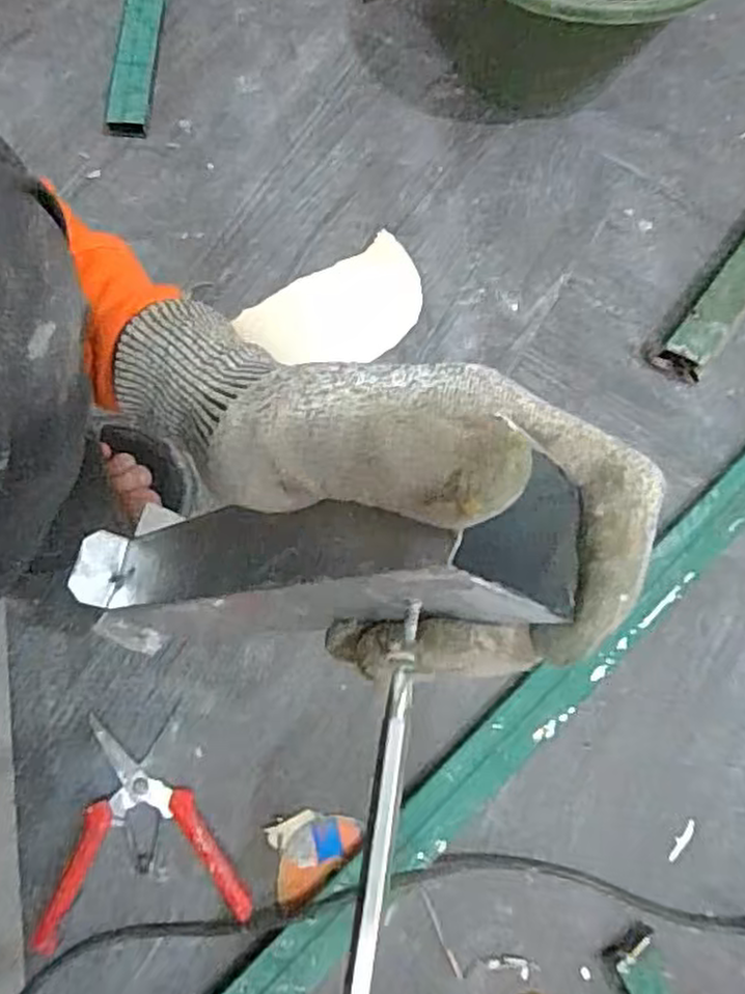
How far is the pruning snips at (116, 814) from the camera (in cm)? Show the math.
Endpoints: (90, 714), (247, 920)
True span ≈ 18.3 cm
Span in pixels = sqrt((247 - 90)^2 + (920 - 714)^2) = 259 px
Focal length ≈ 740 px
Depth = focal length * true span / span in pixels = 740 * 18.3 / 259 = 52.3 cm
